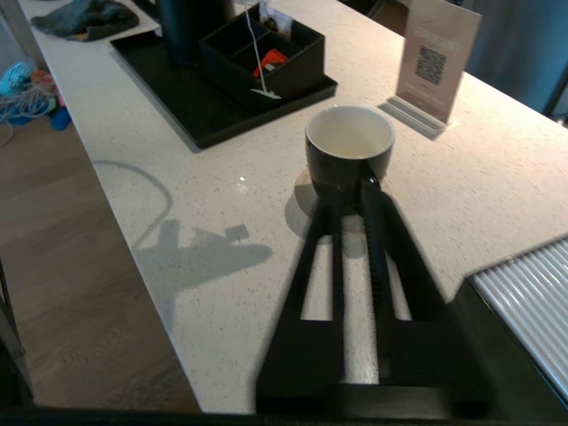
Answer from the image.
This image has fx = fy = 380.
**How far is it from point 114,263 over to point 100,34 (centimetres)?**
91.4cm

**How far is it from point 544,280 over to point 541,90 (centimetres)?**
172.1cm

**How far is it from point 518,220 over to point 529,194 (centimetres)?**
4.9cm

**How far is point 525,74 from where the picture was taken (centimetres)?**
153.6cm

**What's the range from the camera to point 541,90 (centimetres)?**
150.9cm

